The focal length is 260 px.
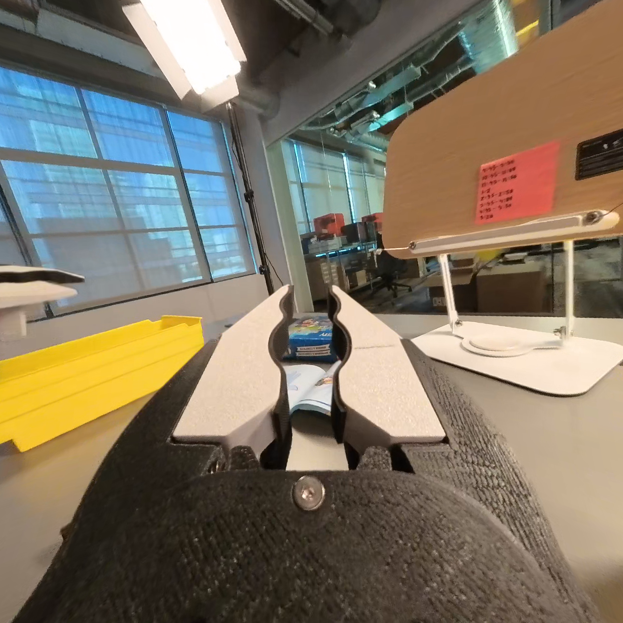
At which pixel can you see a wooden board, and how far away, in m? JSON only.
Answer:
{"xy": [472, 152], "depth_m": 0.356}

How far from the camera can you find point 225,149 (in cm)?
356.2

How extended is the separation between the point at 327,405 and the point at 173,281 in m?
3.257

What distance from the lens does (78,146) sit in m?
2.451

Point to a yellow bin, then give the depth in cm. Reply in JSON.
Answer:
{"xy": [94, 364], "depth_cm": 39.0}

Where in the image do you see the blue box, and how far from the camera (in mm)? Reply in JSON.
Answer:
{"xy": [311, 340], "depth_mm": 443}

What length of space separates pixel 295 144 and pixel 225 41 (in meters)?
4.176

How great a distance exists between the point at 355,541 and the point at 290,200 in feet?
13.468

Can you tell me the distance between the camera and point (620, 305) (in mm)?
2120

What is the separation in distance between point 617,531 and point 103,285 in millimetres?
3309

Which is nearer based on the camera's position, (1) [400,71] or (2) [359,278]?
(1) [400,71]

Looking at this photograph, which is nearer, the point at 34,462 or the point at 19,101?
the point at 34,462

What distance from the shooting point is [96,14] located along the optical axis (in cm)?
179.2

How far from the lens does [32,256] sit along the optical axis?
2.220 metres

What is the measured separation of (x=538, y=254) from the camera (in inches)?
177.28

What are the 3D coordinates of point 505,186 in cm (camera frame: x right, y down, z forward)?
(24.1, -15.6, 32.6)

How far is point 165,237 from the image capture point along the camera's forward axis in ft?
9.850

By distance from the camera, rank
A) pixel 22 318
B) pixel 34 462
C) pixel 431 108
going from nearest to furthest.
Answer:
pixel 22 318, pixel 34 462, pixel 431 108

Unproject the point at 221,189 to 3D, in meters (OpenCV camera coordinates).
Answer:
(-1.217, -1.642, 3.532)

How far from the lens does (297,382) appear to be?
1.169 ft
